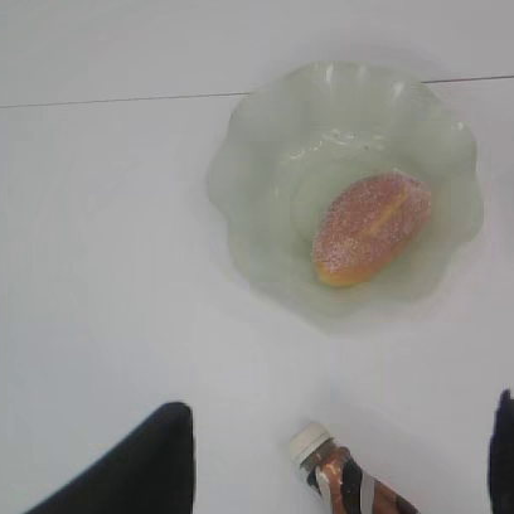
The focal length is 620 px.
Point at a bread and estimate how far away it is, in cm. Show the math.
Pixel: (371, 223)
Edges: (318, 275), (414, 179)
Size in the image = sqrt((414 - 318)^2 + (275 - 179)^2) = 136 px
Real size ≈ 10.9 cm
Distance from the camera = focal length * real size / size in the image = 620 * 10.9 / 136 = 49.7 cm
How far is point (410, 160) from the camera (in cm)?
53.8
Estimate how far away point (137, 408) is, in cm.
48.4
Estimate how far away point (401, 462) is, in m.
0.48
